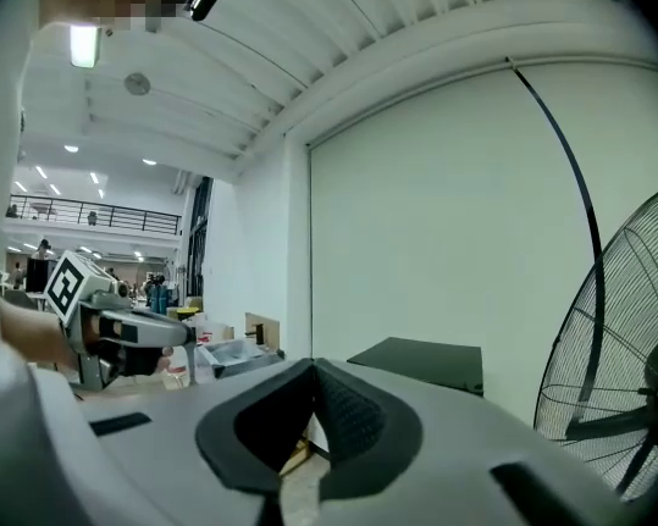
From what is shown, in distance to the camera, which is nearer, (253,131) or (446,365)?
(446,365)

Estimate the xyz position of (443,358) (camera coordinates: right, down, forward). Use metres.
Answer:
(0.401, 0.321, 0.542)

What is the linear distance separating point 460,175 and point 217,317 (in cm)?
286.4

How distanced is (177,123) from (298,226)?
1786 mm

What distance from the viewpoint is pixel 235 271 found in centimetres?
190.9

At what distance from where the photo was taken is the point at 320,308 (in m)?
1.388

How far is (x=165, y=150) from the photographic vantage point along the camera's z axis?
4.821 ft

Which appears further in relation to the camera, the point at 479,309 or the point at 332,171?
the point at 332,171

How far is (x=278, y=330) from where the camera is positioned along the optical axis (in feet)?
4.338

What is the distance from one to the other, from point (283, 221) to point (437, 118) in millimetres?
1297

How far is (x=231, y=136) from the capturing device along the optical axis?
5.727 ft

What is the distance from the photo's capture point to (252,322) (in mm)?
1585

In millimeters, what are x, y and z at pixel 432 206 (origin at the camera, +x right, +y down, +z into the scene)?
(574, -310, 941)

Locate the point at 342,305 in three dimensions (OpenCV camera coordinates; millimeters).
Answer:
(96, 298, 1268)

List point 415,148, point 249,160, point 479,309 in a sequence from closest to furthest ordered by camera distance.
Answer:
point 479,309 → point 415,148 → point 249,160

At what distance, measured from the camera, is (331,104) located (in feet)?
3.894

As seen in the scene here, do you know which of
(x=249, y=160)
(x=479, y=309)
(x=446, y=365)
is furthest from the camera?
(x=249, y=160)

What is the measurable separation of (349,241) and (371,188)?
1.275 ft

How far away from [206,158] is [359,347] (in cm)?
267.1

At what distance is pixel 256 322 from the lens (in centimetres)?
152.9

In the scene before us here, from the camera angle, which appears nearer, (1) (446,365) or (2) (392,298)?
(1) (446,365)

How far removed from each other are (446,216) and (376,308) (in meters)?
0.655

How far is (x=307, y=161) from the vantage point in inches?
63.91
